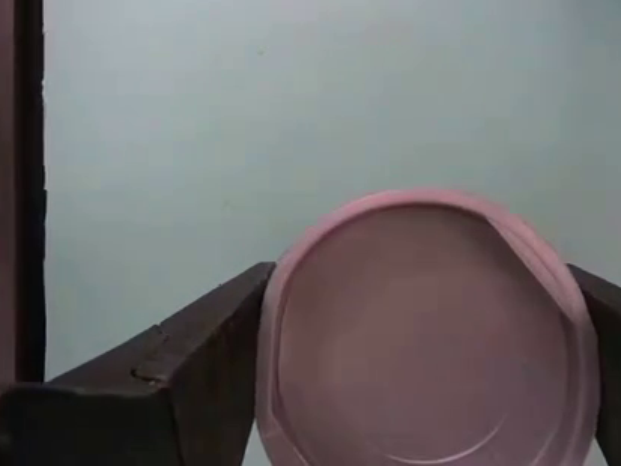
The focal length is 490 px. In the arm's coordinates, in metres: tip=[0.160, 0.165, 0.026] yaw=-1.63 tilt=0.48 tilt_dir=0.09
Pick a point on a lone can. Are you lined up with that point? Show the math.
Lone can: at (424, 331)
Where the gripper would land: (414, 284)
Error right in the picture ≈ 0.001 m
Error up in the picture ≈ -0.008 m
Picture right, in the arm's axes = (cos(yaw), sin(yaw)) = (cos(-1.63), sin(-1.63)) = (-0.059, -0.998)
Picture up, in the arm's axes = (-sin(yaw), cos(yaw)) = (0.998, -0.059)
Move = error right × picture right + error up × picture up = 0.001 × (-0.059, -0.998) + (-0.008) × (0.998, -0.059) = (-0.008, -0.001) m
New position = tip + move = (0.160, 0.165) + (-0.008, -0.001) = (0.152, 0.164) m
Distance to move = √((-0.008)² + (-0.001)²) = 0.008 m
Lined up (within 0.02 m)? 0.008 < 0.02, so yes
